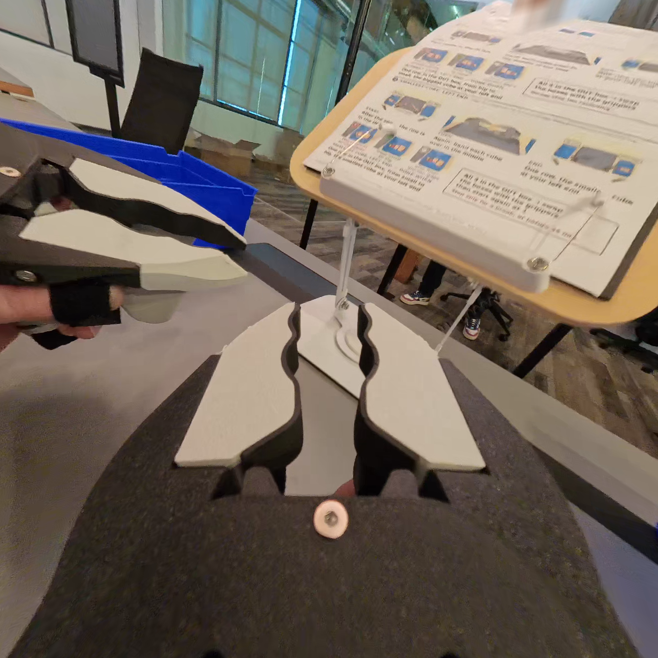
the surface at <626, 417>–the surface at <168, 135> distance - 10 feet
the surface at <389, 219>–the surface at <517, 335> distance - 10 feet
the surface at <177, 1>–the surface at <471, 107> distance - 19 feet
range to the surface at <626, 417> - 6 feet
